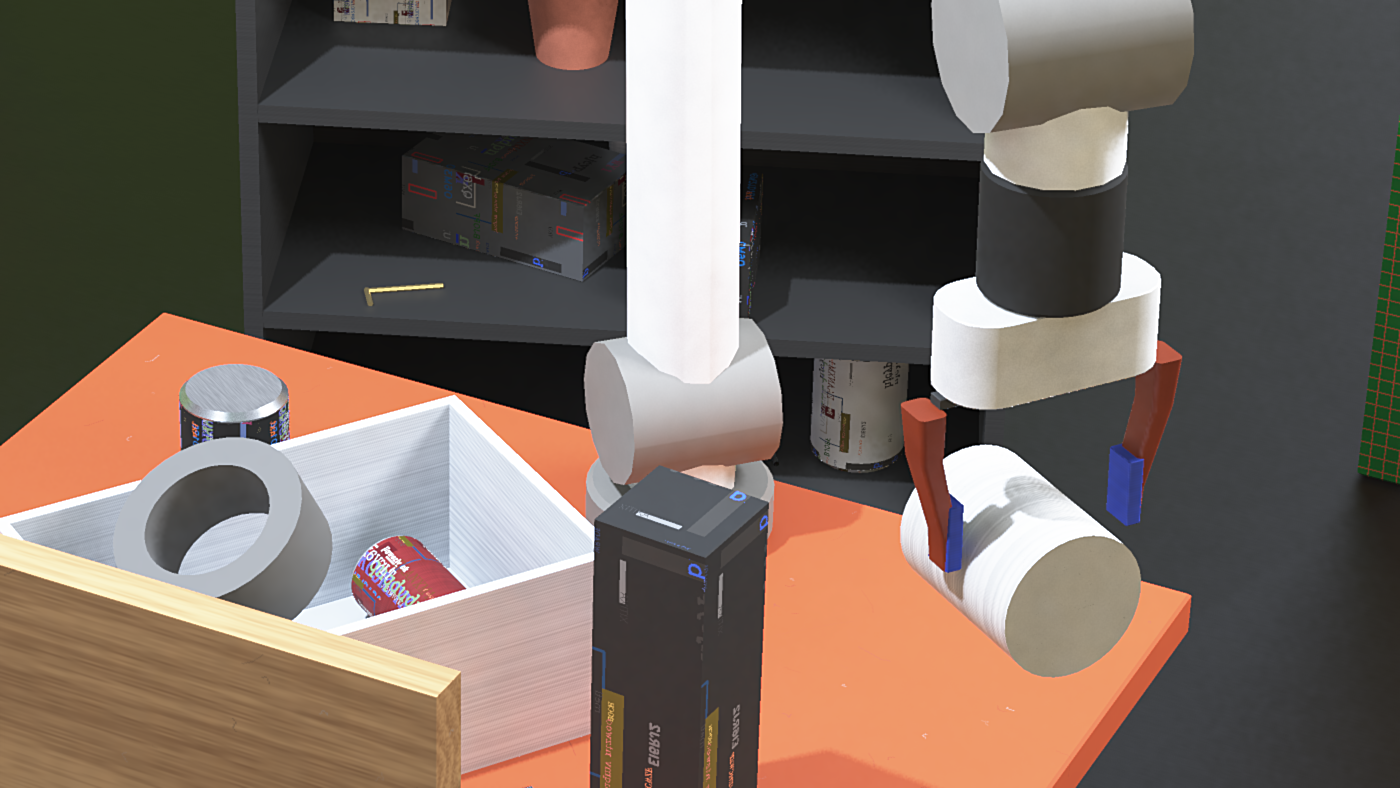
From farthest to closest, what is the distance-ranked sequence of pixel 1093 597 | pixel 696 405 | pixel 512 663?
1. pixel 696 405
2. pixel 512 663
3. pixel 1093 597

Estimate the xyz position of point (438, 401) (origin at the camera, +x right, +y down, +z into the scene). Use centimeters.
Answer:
(-15.7, 0.5, 271.6)

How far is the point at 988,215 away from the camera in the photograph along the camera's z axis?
2.19 m

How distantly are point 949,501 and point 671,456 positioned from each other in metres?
0.52

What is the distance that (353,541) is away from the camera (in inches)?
107.25

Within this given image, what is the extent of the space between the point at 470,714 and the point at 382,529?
0.648 ft

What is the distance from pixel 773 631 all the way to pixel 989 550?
0.48 metres

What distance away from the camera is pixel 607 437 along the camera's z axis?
9.113 ft

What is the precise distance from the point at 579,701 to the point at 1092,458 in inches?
61.75

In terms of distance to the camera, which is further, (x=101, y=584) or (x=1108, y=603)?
(x=1108, y=603)

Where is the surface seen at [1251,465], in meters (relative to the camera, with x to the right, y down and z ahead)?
(0.503, 0.065, 4.114)

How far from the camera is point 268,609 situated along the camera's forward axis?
2529 millimetres

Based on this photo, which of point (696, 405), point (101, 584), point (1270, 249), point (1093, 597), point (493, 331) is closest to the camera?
point (101, 584)

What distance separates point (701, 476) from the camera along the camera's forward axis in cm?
277.3

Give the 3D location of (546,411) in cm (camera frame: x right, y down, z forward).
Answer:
(-12.8, 1.5, 377.9)

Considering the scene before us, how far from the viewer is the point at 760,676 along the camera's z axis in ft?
8.21

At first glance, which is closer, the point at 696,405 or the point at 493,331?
the point at 696,405

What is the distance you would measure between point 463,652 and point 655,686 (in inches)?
5.67

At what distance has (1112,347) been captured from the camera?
223.1 cm

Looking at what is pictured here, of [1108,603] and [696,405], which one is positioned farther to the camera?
[696,405]

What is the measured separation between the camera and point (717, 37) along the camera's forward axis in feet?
8.68

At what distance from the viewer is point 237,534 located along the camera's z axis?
2675 millimetres

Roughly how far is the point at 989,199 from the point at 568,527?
504 millimetres
